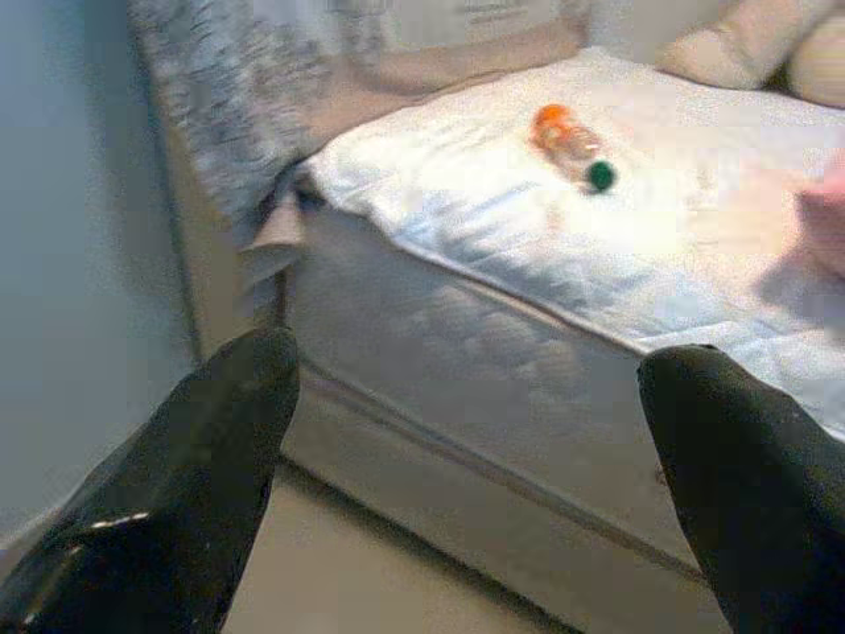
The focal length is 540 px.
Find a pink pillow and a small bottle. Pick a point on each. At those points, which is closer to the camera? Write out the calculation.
Pink pillow: pixel (823, 198), depth ≈ 44.1 cm
Small bottle: pixel (571, 144), depth ≈ 65.9 cm
Compare the depths: 44.1 < 65.9
Answer: pink pillow
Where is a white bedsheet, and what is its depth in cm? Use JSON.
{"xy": [684, 256], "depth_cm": 54.9}
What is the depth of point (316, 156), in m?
0.663
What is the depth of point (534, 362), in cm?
59.5
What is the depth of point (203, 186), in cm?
59.3
